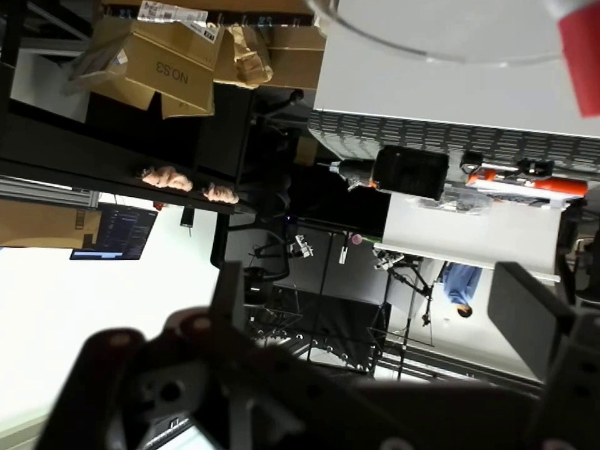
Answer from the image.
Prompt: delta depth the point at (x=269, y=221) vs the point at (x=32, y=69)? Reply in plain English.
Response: Roughly 56 cm.

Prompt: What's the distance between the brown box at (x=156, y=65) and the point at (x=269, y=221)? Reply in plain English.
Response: About 179 cm, straight-line.

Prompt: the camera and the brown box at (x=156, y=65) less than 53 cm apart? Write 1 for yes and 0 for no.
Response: 0

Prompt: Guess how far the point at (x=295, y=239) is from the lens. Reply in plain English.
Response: Its depth is about 334 cm.

